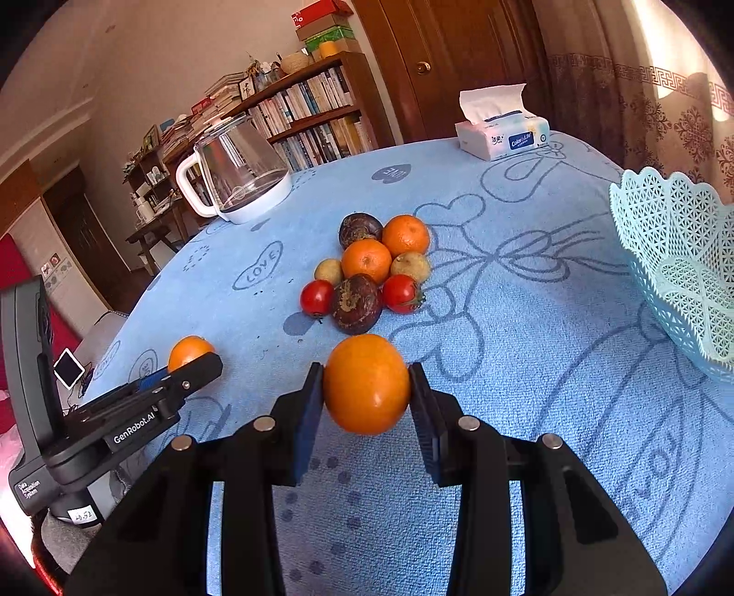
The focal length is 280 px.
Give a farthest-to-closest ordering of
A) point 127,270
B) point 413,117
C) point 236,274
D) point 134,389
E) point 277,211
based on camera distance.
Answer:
1. point 127,270
2. point 413,117
3. point 277,211
4. point 236,274
5. point 134,389

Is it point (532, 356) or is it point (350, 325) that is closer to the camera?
point (532, 356)

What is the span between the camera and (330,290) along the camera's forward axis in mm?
214

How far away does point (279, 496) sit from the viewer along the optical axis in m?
0.12

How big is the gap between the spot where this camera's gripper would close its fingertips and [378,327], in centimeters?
6.9

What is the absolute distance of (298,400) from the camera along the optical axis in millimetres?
89

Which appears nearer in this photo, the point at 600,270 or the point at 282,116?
the point at 600,270

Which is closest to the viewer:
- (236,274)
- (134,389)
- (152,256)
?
(134,389)

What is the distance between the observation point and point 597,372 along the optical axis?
0.11m

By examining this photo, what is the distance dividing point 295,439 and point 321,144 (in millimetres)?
1466

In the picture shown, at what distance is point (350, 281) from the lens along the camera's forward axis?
0.646ft

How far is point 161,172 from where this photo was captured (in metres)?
1.88

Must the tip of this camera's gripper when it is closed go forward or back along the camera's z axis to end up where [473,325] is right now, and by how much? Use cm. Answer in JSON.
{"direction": "forward", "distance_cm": 3.8}

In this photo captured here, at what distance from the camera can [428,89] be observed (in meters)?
1.03

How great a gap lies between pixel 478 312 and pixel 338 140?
131.8 centimetres

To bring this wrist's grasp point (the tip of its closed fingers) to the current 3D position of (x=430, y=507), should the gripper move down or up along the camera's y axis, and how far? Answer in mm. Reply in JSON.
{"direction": "down", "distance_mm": 59}

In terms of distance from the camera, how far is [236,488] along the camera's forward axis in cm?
5.0

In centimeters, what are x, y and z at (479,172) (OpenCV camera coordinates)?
(14.6, -16.3, 30.9)

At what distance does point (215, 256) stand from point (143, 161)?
101.61 inches

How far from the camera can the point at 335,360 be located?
0.11 m

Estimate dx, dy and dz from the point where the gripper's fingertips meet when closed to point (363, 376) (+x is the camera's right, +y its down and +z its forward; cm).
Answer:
(-0.1, -0.8, -2.7)

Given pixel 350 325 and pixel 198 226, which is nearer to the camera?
pixel 350 325

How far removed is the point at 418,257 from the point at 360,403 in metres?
0.13

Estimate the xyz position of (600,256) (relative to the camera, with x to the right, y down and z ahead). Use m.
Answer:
(0.186, -0.035, 0.162)

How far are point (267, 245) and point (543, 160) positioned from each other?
15.31 inches

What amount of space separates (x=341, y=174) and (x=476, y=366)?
0.41 meters

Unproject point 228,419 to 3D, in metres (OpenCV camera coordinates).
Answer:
(-0.098, 0.086, 0.175)
